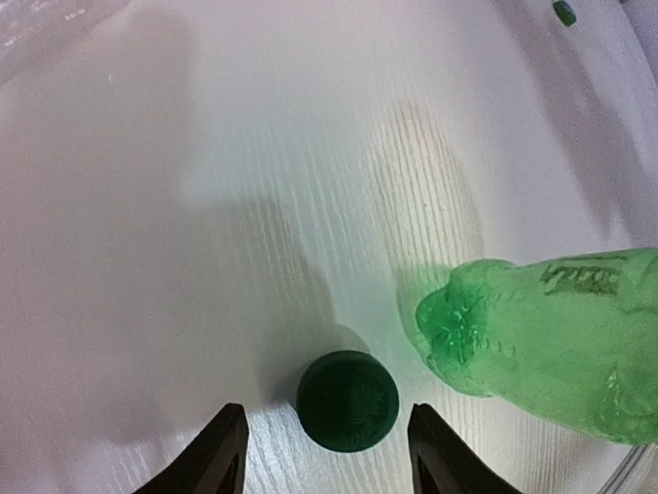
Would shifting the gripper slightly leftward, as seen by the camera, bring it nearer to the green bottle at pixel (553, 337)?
no

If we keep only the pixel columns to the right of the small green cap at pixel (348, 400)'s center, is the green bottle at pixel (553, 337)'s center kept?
yes

